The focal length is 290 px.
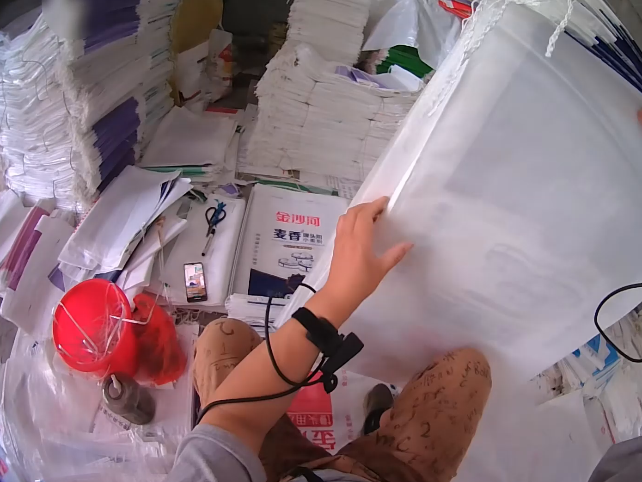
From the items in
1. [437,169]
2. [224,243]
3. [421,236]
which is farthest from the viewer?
[224,243]

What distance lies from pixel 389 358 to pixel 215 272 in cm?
67.8

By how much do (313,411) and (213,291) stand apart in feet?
1.692

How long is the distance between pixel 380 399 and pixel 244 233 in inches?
32.88

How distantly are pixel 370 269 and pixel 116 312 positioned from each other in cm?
77.5

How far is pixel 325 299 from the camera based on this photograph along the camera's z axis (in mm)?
377

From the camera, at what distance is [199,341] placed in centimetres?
42.8

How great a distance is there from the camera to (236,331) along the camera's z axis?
0.431m

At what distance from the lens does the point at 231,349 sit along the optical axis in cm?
40.5

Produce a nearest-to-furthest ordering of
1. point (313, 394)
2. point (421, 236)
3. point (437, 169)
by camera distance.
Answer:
point (437, 169) → point (421, 236) → point (313, 394)

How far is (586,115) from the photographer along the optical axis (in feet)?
0.568

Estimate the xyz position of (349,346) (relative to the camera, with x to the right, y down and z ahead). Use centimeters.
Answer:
(3.7, 14.8, 38.1)

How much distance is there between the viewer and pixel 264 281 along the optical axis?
110.2 centimetres

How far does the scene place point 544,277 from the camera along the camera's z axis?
34.3cm

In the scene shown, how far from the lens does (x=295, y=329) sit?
0.354m

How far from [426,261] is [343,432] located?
0.659 meters

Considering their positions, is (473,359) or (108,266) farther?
(108,266)

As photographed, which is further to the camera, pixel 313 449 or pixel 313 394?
pixel 313 394

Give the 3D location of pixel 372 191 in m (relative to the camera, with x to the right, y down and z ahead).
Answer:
(0.075, -0.074, 0.416)

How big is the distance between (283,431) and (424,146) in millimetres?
492

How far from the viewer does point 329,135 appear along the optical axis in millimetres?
1635

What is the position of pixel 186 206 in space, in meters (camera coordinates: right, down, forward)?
(-0.611, -0.154, 1.178)

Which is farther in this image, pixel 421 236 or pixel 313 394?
pixel 313 394
